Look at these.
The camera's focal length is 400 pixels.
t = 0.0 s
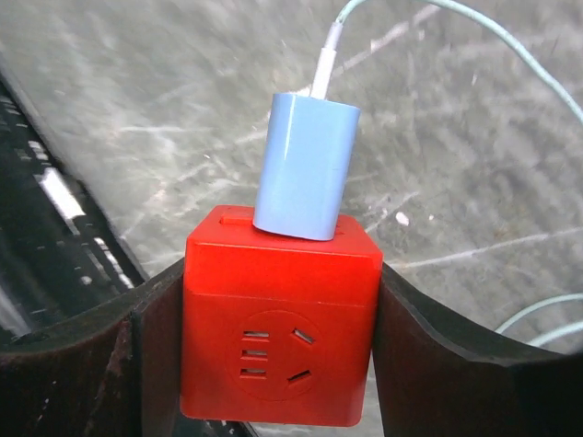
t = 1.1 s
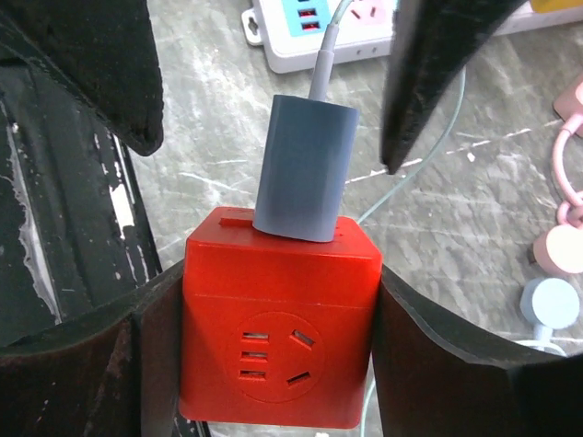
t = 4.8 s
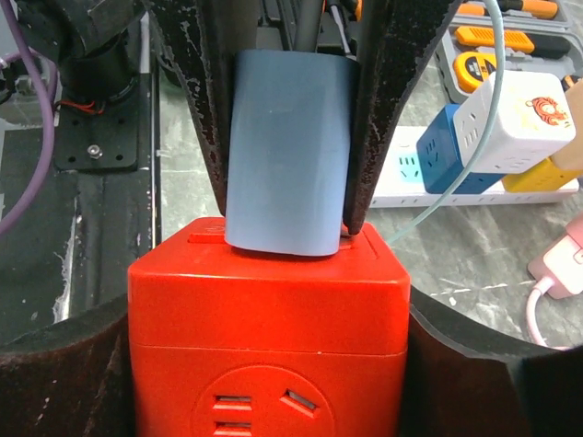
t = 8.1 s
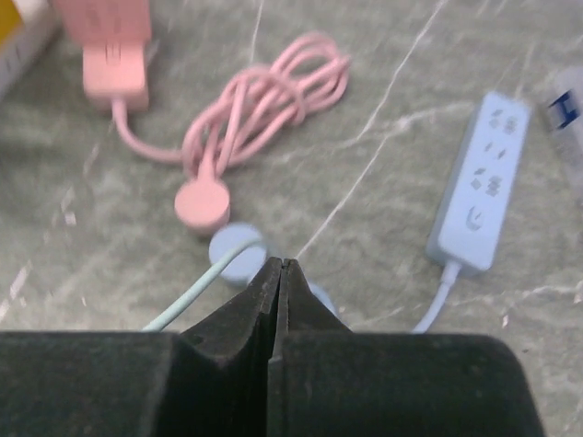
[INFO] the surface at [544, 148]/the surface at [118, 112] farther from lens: surface at [544, 148]
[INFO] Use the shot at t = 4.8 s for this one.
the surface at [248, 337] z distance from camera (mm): 80
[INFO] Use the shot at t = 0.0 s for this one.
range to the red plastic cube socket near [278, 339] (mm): 119
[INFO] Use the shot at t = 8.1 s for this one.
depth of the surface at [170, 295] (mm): 272
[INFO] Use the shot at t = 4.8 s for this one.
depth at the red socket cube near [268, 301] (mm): 79
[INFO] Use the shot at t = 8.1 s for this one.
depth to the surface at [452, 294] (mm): 305
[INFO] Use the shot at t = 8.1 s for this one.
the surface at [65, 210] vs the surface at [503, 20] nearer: surface at [65, 210]
